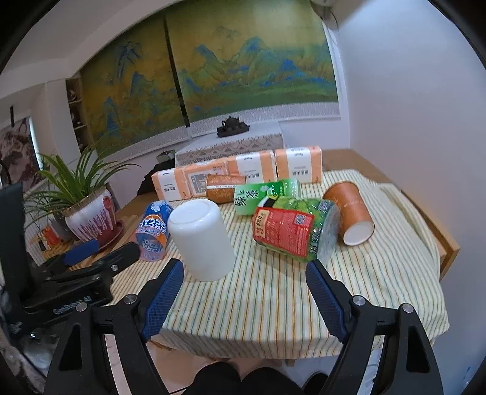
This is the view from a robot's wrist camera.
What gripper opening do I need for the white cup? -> 6.8 cm
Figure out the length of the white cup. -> 11.5 cm
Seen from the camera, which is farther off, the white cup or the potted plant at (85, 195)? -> The potted plant
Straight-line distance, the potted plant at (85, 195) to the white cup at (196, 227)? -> 39.9 cm
